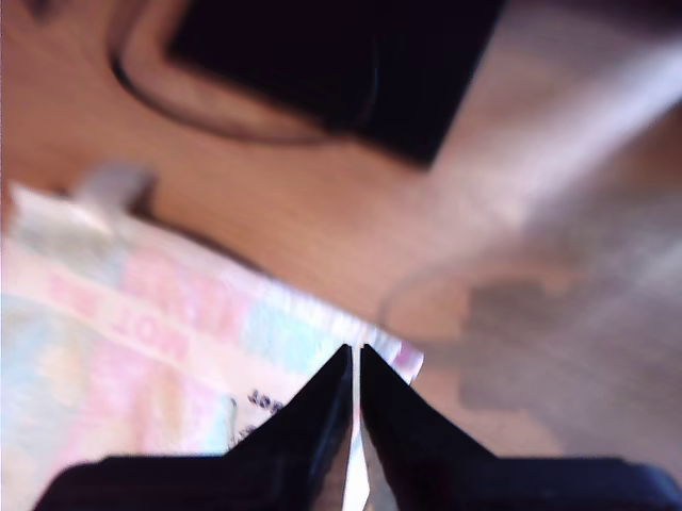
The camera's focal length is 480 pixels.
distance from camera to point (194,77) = 30.3cm
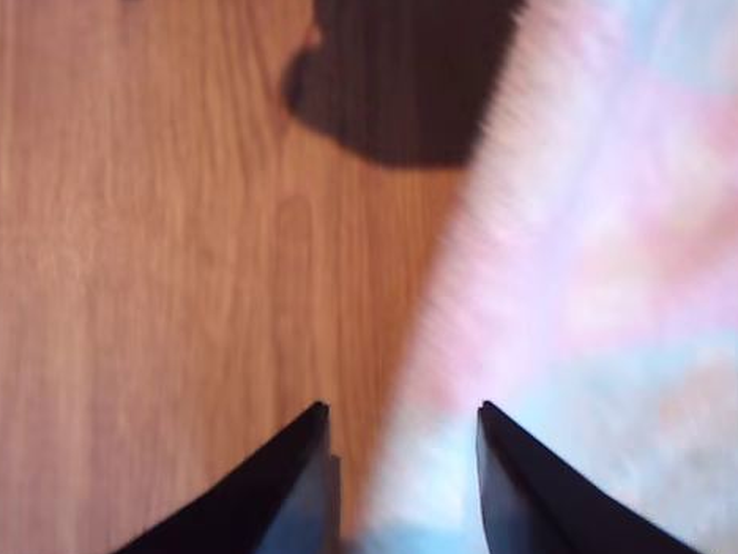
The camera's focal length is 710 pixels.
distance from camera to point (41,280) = 17.7cm
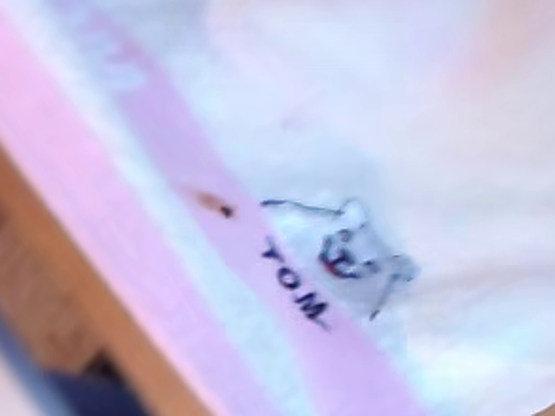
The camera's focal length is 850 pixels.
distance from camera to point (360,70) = 27.5cm
